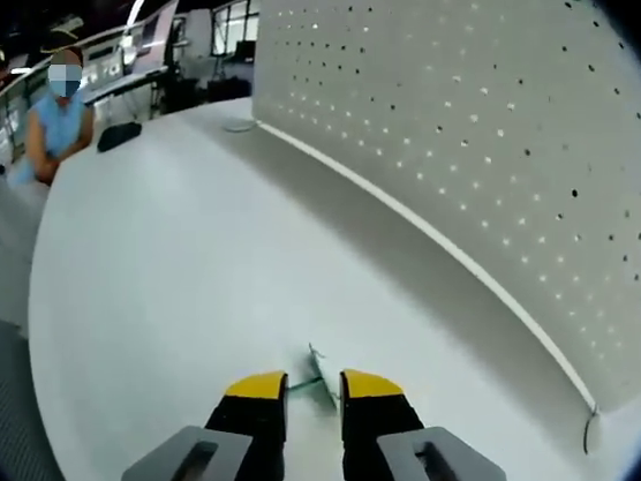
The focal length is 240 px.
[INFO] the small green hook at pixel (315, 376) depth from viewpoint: 125 millimetres.
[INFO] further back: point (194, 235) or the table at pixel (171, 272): Point (194, 235).
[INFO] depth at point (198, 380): 110 millimetres.
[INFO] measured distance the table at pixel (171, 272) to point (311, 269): 107 millimetres.
